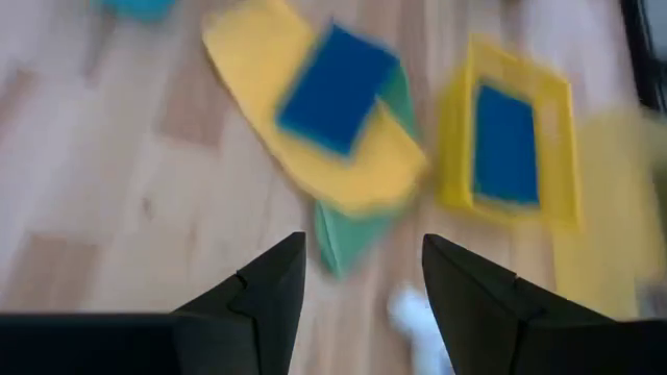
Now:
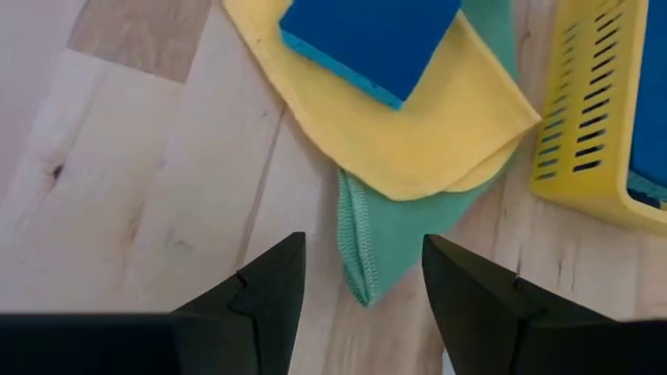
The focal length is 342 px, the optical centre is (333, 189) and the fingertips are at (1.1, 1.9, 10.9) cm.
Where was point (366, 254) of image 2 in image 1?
[334, 245]
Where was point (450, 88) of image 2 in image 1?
[377, 144]
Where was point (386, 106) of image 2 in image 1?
[337, 157]
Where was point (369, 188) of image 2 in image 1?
[332, 208]
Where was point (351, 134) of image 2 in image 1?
[319, 176]
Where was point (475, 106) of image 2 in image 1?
[393, 154]
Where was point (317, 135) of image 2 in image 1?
[299, 179]
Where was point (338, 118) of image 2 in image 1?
[310, 167]
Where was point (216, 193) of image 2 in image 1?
[240, 216]
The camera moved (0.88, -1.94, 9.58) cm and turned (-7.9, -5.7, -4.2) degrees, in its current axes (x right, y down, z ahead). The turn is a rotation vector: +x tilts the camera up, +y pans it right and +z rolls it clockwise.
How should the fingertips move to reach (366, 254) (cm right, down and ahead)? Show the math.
Match in image 1: (334, 245)
Lens distortion: small
With the camera's turn undone = (334, 245) rotated by (7.9, 5.7, 4.2) degrees = (366, 199)
Shift in y = 199 - 254 = -55 px
Pixels from centre = 199 - 189 = 10 px
Depth = (focal length * move down - pixels from centre * move ahead) / shift = (342 * (-1.94) - 10 * 9.58) / (-55) = (-663.48 - 95.8) / (-55) = -759.28 / (-55) = 13.8 cm
Right of the camera = (x - centre x) * depth / focal length = (366 - 333) * 13.8 / 342 = 1.3 cm
Down from the camera = (y - centre y) * depth / focal length = (254 - 189) * 13.8 / 342 = 2.6 cm
From the fingertips = (right, down, depth) - fingertips = (1.3, 2.6, 13.8) - (1.1, 1.9, 10.9) = (0.2, 0.7, 2.9) cm
Between the fingers? no
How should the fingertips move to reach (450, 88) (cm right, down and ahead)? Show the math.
Match in image 1: (377, 144)
Lens distortion: small
With the camera's turn undone = (377, 144) rotated by (7.9, 5.7, 4.2) degrees = (419, 98)
Shift in x = 419 - 450 = -31 px
Pixels from centre = 419 - 333 = 86 px
Depth = (focal length * move right - pixels from centre * move ahead) / shift = (342 * 0.88 - 86 * 9.58) / (-31) = (300.96 - 823.88) / (-31) = -522.92 / (-31) = 16.9 cm
Right of the camera = (x - centre x) * depth / focal length = (450 - 333) * 16.9 / 342 = 5.8 cm
Down from the camera = (y - centre y) * depth / focal length = (88 - 189) * 16.9 / 342 = -5.0 cm
From the fingertips = (right, down, depth) - fingertips = (5.8, -5.0, 16.9) - (1.1, 1.9, 10.9) = (4.7, -6.9, 6.0) cm
Between the fingers? no
